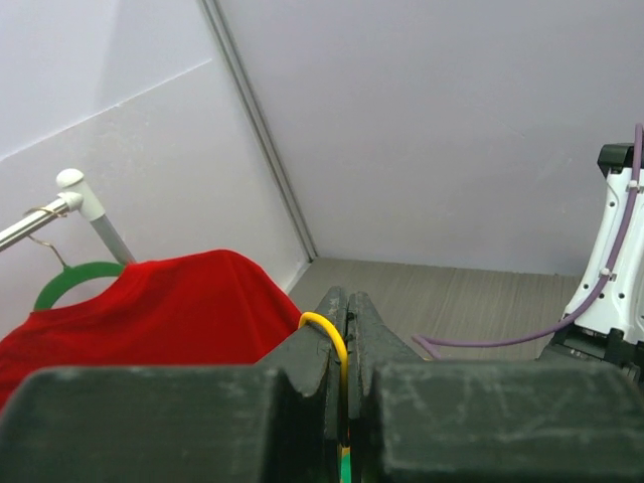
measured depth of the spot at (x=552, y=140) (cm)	77.1
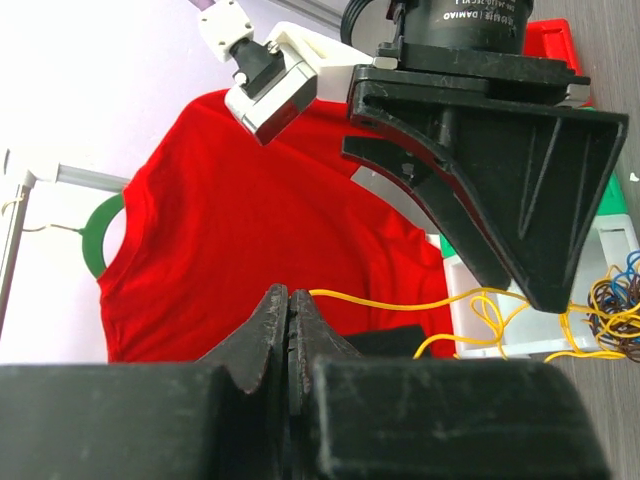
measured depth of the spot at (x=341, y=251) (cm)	65.1
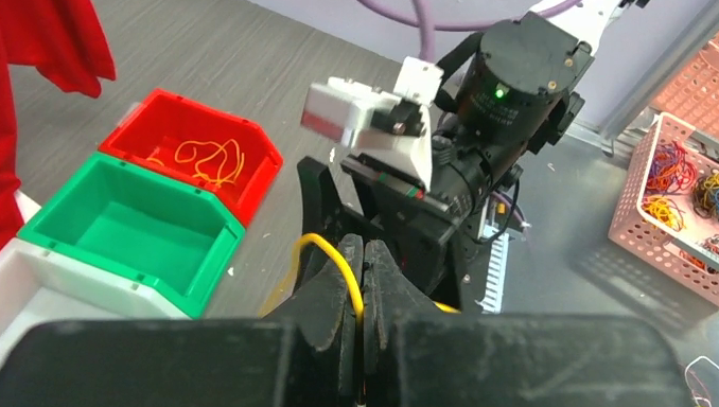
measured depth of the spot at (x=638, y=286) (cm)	66.8
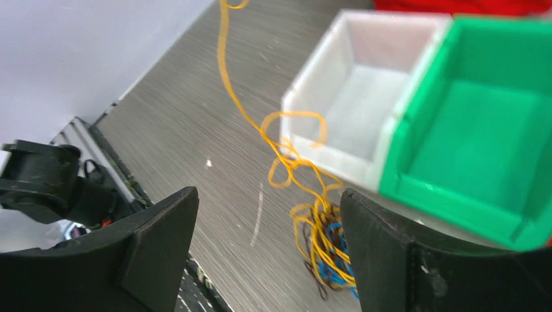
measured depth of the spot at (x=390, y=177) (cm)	25.3
